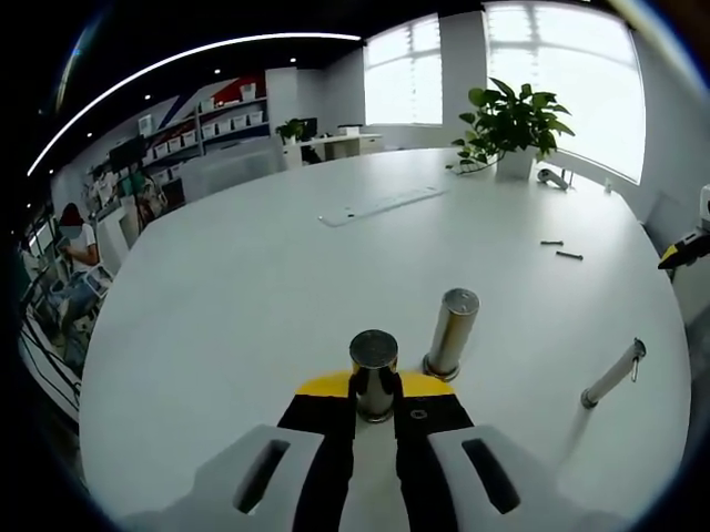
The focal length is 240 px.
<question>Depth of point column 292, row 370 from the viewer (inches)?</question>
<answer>Roughly 5.9 in from the viewpoint.</answer>
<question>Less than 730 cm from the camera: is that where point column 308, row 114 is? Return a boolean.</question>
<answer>true</answer>
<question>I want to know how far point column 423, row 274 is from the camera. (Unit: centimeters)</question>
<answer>About 23.4 cm from the camera.</answer>
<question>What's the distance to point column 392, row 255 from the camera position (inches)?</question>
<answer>I'd say 10.5 in.</answer>
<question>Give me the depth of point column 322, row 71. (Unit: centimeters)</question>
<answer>Close to 392.1 cm.</answer>
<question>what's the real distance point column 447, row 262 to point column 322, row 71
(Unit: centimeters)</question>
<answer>About 604.1 cm, straight-line.</answer>
